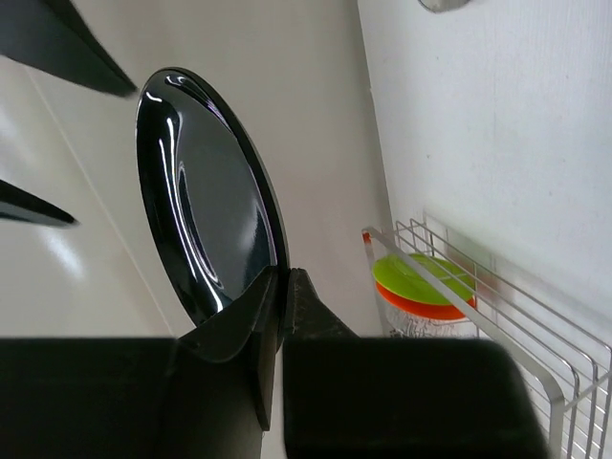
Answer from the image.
estimated depth of the surface at 364,58 (mm)	681
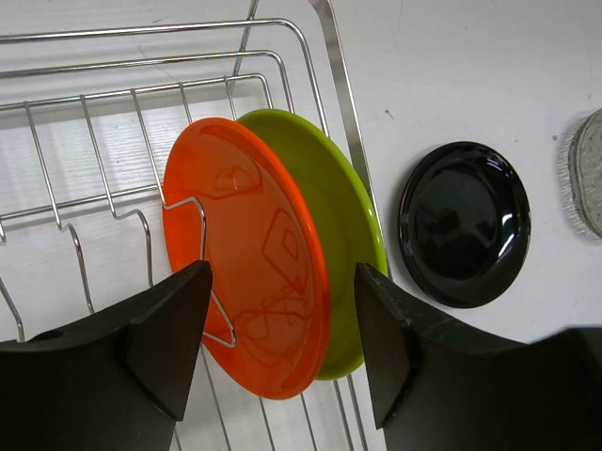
estimated depth of the surface at 346,76 (mm)	310
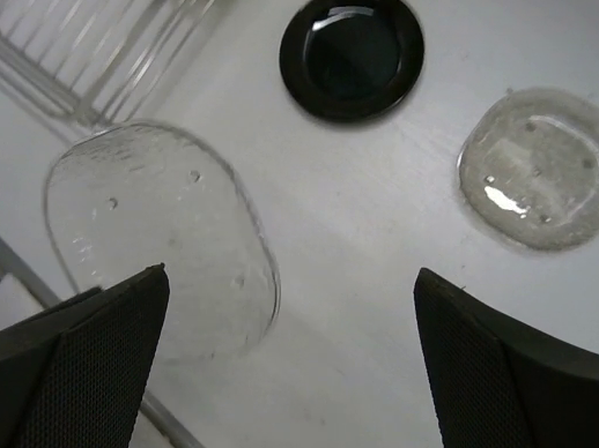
estimated depth of the surface at 58,345 (mm)	85
